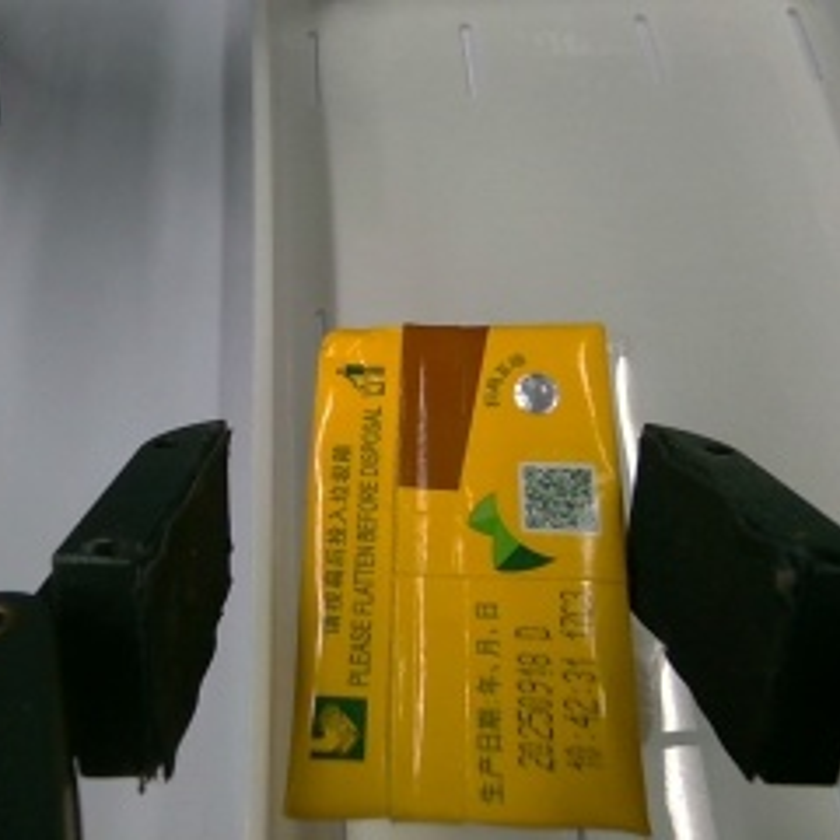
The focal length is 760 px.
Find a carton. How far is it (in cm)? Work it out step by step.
Location: (474, 561)
Edges: (306, 579), (628, 579)
Size in pixels = 628 - 306 = 322 px
Real size ~ 3.8 cm
Depth = focal length * real size / size in pixels = 760 * 3.8 / 322 = 9.0 cm
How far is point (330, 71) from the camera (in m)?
0.273
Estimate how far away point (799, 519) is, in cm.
7.3
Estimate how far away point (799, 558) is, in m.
0.067
